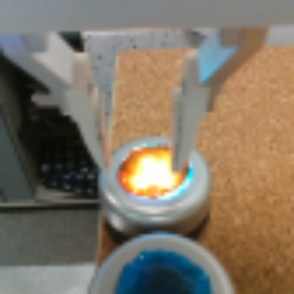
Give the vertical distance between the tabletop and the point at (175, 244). Measured up from the tabletop, the point at (175, 244) is at 3.9 cm.
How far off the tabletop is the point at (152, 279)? The point at (152, 279) is 4.4 cm above the tabletop.
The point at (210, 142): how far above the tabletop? Measured up from the tabletop, the point at (210, 142) is at 0.0 cm.
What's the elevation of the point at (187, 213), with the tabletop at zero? Relative to the tabletop, the height of the point at (187, 213) is 3.3 cm.
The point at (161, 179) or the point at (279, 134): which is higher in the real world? The one that's higher is the point at (161, 179).
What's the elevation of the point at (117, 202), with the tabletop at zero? Measured up from the tabletop, the point at (117, 202) is at 3.6 cm.
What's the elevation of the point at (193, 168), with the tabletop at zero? Relative to the tabletop, the height of the point at (193, 168) is 3.9 cm.
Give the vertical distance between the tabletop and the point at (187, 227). Measured up from the tabletop, the point at (187, 227) is at 2.4 cm.
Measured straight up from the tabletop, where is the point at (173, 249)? Measured up from the tabletop, the point at (173, 249) is at 3.9 cm.
